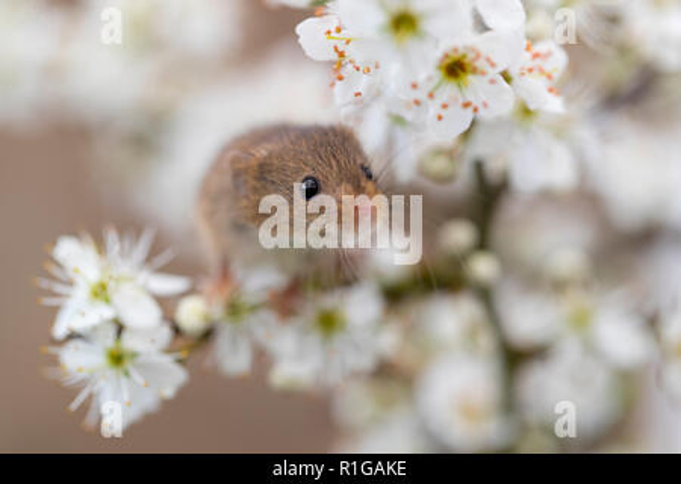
Let's figure out how wide the white flower cluster at (114, 324) is. Use centimetres. No need to be exact.

2

Does the harvest mouse surpass 4 centimeters in width? Reply YES or NO.

NO

the depth at the small white flower at (574, 322)? Use centimetres. No need to be exact.

19

What would a ruler say the white blossom at (108, 283) is, lengthwise? Use centimetres. No need to be exact.

2

